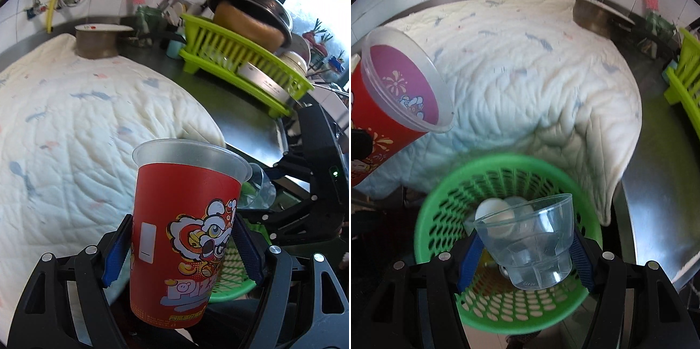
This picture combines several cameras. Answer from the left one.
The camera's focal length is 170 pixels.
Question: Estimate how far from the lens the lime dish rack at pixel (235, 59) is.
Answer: Around 13.2 inches.

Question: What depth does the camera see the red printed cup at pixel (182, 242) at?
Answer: Roughly 3.1 inches.

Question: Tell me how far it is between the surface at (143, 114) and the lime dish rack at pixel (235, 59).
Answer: Around 11.8 inches.

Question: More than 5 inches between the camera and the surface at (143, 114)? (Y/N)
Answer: Y.

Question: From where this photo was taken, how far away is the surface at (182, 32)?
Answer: Roughly 14.4 inches.

